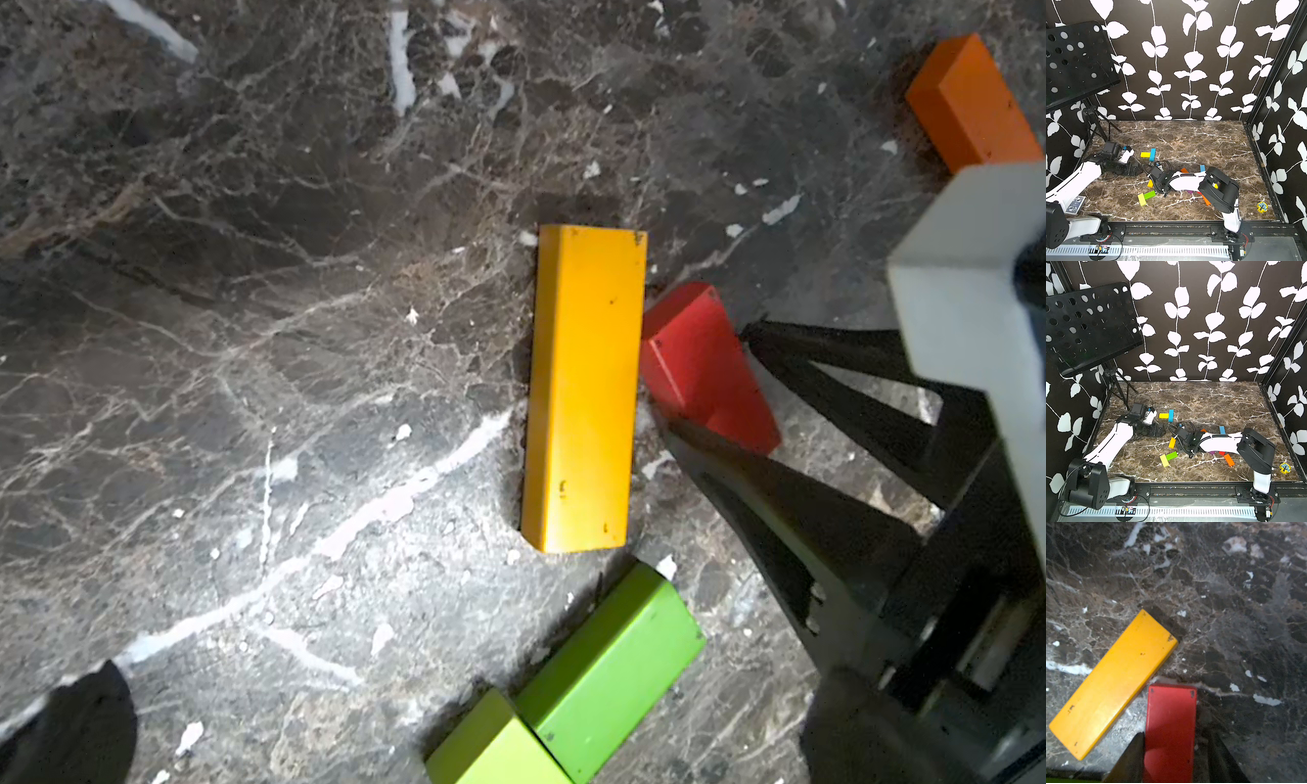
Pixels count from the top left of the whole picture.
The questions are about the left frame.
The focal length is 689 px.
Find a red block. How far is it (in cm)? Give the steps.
Location: (690, 352)
Endpoints: (652, 403), (747, 359)
Size in the image = sqrt((747 - 652)^2 + (403 - 359)^2) = 105 px
Actual size ≈ 3.4 cm
Depth = focal length * actual size / size in the image = 689 * 3.4 / 105 = 22.3 cm
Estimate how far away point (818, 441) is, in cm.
26.0
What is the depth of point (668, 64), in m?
0.221
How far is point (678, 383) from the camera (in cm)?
21.5
